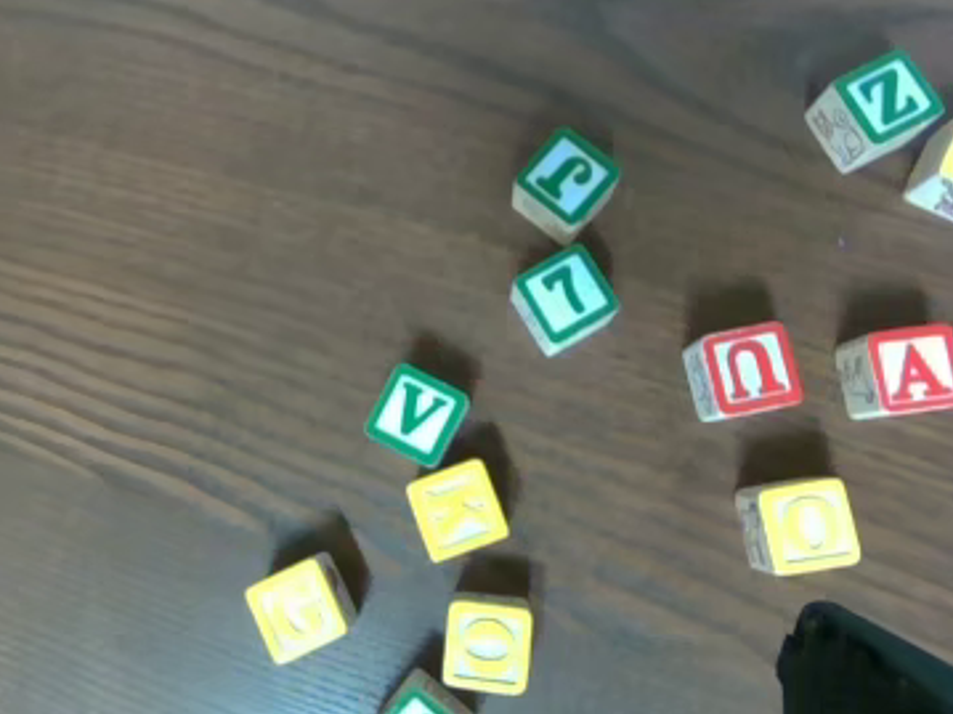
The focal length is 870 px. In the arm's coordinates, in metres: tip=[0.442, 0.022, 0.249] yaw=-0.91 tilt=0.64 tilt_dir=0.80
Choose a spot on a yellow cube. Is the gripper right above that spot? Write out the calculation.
Yellow cube: pixel (455, 502)
Spot straight below the gripper: (426, 552)
Gap right in the image ≈ 0.011 m
Gap up in the image ≈ 0.018 m
Image right, in the arm's axes = (cos(yaw), sin(yaw)) = (cos(-0.91), sin(-0.91)) = (0.614, -0.790)
Image up, in the arm's axes = (-sin(yaw), cos(yaw)) = (0.790, 0.614)
Move = gap right · image right + gap up · image up = 0.011 · (0.614, -0.790) + 0.018 · (0.790, 0.614) = (0.021, 0.002) m
New position = tip + move = (0.442, 0.022) + (0.021, 0.002) = (0.463, 0.024) m
Length of the move = √(0.021² + 0.002²) = 0.021 m
Lined up (within 0.02 m)? 0.021 ≥ 0.02, so no
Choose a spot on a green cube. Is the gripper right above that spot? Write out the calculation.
Green cube: pixel (561, 293)
Spot straight below the gripper: (426, 552)
Gap right in the image ≈ 0.051 m
Gap up in the image ≈ 0.096 m
Image right, in the arm's axes = (cos(yaw), sin(yaw)) = (cos(-0.91), sin(-0.91)) = (0.614, -0.790)
Image up, in the arm's axes = (-sin(yaw), cos(yaw)) = (0.790, 0.614)
Move = gap right · image right + gap up · image up = 0.051 · (0.614, -0.790) + 0.096 · (0.790, 0.614) = (0.107, 0.019) m
New position = tip + move = (0.442, 0.022) + (0.107, 0.019) = (0.549, 0.041) m
Length of the move = √(0.107² + 0.019²) = 0.109 m
Lined up (within 0.02 m)? 0.109 ≥ 0.02, so no
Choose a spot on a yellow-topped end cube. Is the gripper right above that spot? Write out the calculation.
Yellow-topped end cube: pixel (492, 622)
Spot straight below the gripper: (426, 552)
Gap right in the image ≈ 0.023 m
Gap up in the image ≈ -0.024 m
Image right, in the arm's axes = (cos(yaw), sin(yaw)) = (cos(-0.91), sin(-0.91)) = (0.614, -0.790)
Image up, in the arm's axes = (-sin(yaw), cos(yaw)) = (0.790, 0.614)
Move = gap right · image right + gap up · image up = 0.023 · (0.614, -0.790) + (-0.024) · (0.790, 0.614) = (-0.005, -0.033) m
New position = tip + move = (0.442, 0.022) + (-0.005, -0.033) = (0.437, -0.011) m
Length of the move = √((-0.005)² + (-0.033)²) = 0.033 m
Lined up (within 0.02 m)? 0.033 ≥ 0.02, so no
